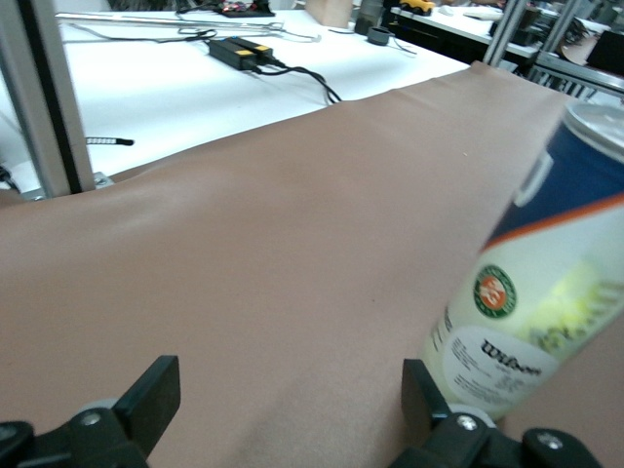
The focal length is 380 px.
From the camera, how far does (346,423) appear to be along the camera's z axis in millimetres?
255

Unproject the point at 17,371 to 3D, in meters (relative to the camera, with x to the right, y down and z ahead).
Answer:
(-0.193, 0.087, 0.243)

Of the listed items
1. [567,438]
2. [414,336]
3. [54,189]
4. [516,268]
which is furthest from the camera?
[54,189]

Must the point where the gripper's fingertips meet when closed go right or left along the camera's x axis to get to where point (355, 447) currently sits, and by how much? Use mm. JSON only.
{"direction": "right", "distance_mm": 37}

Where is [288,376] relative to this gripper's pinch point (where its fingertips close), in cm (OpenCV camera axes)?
(-0.9, 3.8, 11.0)

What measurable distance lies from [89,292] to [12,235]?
92mm

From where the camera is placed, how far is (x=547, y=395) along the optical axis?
0.982ft

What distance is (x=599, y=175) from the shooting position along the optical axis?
15.3 cm

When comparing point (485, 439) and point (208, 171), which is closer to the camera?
point (485, 439)

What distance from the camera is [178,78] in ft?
2.272

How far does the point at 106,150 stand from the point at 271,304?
0.317 meters

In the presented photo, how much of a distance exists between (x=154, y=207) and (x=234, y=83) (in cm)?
42.8

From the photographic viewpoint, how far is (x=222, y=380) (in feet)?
0.862

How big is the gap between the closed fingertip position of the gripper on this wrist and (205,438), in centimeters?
10.9

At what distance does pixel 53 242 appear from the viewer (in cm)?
32.3

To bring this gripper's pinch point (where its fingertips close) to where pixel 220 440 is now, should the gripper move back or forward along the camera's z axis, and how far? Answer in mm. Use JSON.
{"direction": "forward", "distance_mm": 69}

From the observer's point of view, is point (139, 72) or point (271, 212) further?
point (139, 72)

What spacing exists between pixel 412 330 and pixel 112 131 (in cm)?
46.5

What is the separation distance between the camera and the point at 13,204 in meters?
0.342

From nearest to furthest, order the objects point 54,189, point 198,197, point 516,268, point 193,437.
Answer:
point 516,268 < point 193,437 < point 54,189 < point 198,197

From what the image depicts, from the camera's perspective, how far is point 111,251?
1.088 ft

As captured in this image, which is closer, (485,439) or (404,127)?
(485,439)

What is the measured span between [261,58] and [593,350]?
750 millimetres

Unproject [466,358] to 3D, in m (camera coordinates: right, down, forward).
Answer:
(0.092, 0.073, 0.228)

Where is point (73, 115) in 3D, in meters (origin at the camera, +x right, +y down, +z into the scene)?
(-0.205, -0.104, 0.318)

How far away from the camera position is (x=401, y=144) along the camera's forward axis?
61.6 centimetres

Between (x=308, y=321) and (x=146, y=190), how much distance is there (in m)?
0.226
